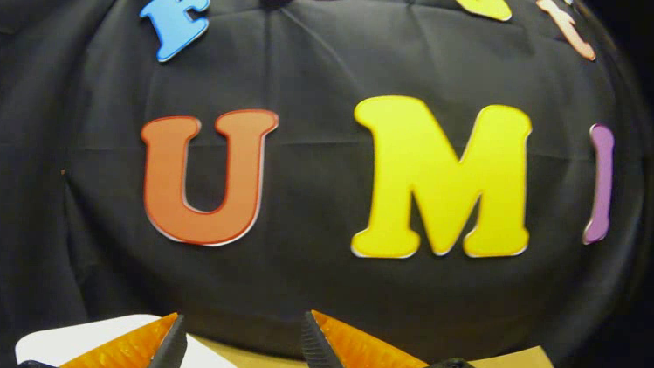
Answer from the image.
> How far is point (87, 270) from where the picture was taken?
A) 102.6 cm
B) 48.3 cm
B)
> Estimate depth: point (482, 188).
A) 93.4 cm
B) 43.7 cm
B)
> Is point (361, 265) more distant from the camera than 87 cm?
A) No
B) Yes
A)
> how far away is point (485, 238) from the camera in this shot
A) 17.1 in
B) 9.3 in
A)
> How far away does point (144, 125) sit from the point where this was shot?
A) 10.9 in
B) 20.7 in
B)
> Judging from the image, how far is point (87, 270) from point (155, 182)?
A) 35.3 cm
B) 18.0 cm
A)
